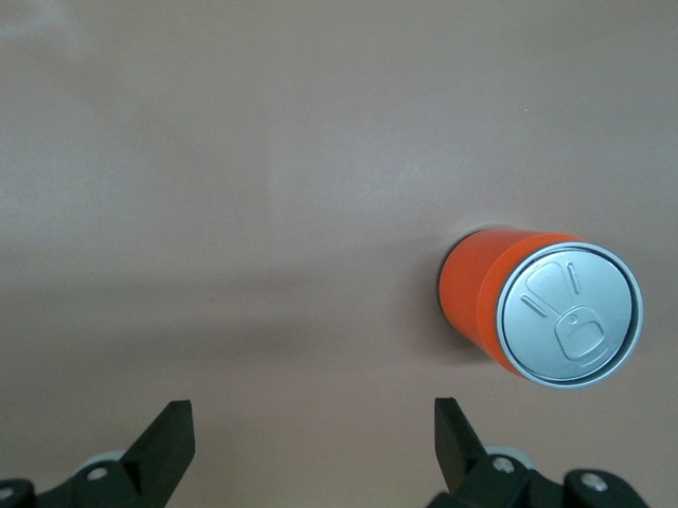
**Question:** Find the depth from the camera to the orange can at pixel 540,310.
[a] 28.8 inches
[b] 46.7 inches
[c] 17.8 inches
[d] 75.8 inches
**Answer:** [c] 17.8 inches

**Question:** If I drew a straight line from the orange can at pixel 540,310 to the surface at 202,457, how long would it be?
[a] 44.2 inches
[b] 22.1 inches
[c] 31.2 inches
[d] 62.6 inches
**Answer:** [b] 22.1 inches

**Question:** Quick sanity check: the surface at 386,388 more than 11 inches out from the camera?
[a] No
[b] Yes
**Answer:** [b] Yes

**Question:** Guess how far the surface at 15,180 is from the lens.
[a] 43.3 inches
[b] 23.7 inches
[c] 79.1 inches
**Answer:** [b] 23.7 inches

